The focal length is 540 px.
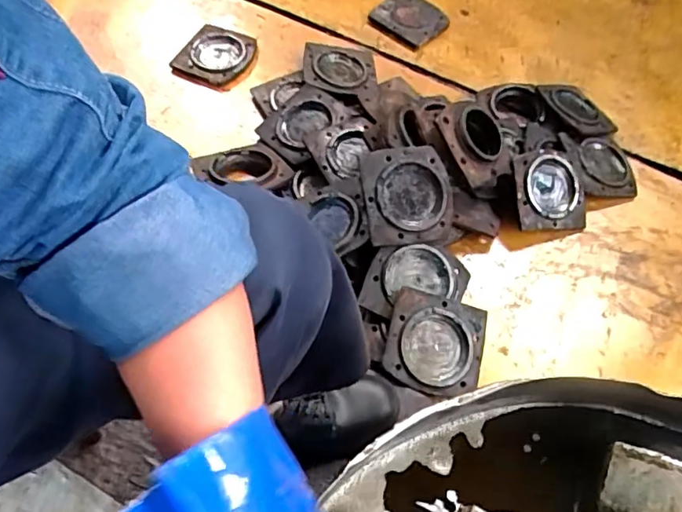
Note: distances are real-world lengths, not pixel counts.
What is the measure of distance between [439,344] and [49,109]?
2.422ft

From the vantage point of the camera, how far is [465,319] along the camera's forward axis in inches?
35.88

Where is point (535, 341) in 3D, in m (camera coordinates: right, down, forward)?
(0.356, 0.156, 0.968)

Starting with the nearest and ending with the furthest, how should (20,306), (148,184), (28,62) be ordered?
(28,62)
(148,184)
(20,306)

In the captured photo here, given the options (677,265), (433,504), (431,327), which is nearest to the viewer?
(433,504)

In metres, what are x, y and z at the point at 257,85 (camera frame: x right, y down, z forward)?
(-0.233, -0.479, 1.545)

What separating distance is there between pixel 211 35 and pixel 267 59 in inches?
7.44

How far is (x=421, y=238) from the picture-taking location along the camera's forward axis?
954 millimetres

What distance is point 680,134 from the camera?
1.308 meters

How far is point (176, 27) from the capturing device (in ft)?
6.286

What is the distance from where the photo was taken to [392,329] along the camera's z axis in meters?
0.885

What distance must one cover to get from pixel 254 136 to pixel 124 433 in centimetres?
77.5

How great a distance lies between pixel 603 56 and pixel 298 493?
5.539ft

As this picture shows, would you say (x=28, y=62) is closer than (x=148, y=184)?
Yes

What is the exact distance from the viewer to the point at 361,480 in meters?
0.449

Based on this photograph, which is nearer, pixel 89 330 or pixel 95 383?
pixel 89 330

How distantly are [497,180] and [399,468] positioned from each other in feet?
2.570

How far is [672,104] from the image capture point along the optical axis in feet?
4.623

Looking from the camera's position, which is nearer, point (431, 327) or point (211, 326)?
point (211, 326)

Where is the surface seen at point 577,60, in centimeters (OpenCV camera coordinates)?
(71.4, -58.9, 158.7)

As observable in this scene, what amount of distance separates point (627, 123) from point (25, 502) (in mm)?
1464

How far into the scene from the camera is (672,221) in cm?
112.1

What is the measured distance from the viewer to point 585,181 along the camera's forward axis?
1144 mm
